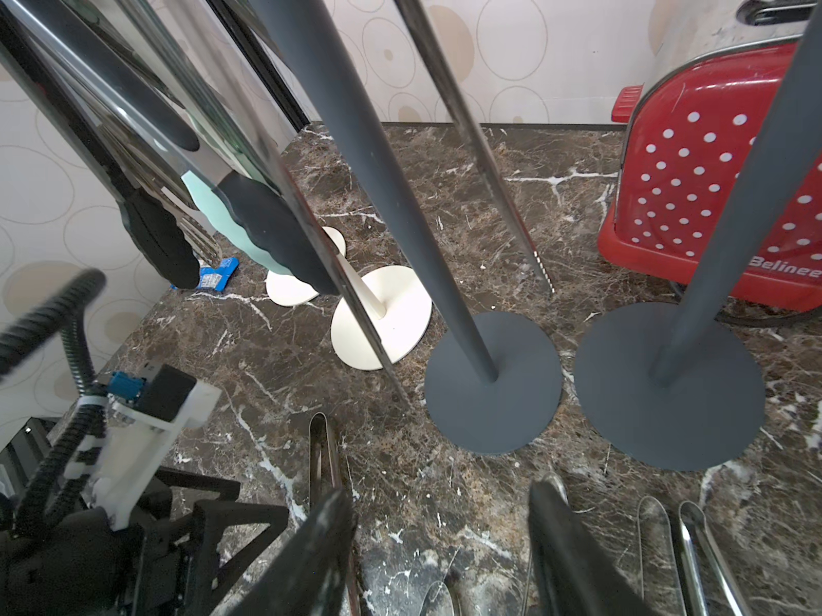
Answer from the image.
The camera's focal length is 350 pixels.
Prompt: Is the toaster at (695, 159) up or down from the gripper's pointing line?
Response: up

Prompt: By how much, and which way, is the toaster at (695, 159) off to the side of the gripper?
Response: right 17.5 cm

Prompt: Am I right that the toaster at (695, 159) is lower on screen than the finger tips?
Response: no

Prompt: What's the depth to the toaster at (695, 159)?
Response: 23.7 cm

